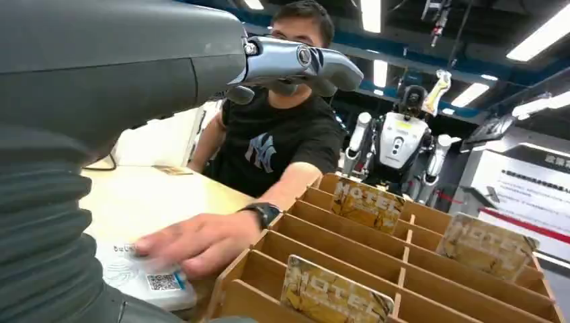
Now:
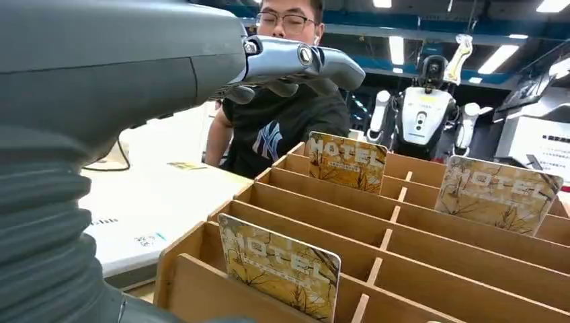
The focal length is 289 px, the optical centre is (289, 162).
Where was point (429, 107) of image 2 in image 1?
[406, 133]
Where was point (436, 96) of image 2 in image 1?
[414, 124]
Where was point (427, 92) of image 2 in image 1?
[406, 119]
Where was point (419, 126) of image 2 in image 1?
[395, 150]
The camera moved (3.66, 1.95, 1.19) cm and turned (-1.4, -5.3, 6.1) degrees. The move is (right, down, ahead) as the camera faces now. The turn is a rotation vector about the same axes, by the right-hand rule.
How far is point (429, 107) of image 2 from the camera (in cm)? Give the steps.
Same point in image 1: (406, 133)
Lens distortion: small
Corrected for the turn = (406, 133) rotated by (1.4, 5.3, -6.1) degrees = (434, 110)
Disparity in x = 434 - 429 = 5 px, too small to triangulate
Estimated depth ≈ 162.8 cm
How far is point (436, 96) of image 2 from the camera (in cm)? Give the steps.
Same point in image 1: (414, 124)
Lens distortion: small
Corrected for the turn = (414, 124) rotated by (1.4, 5.3, -6.1) degrees = (442, 100)
Disparity in x = 442 - 436 = 6 px, too small to triangulate
Estimated depth ≈ 163.0 cm
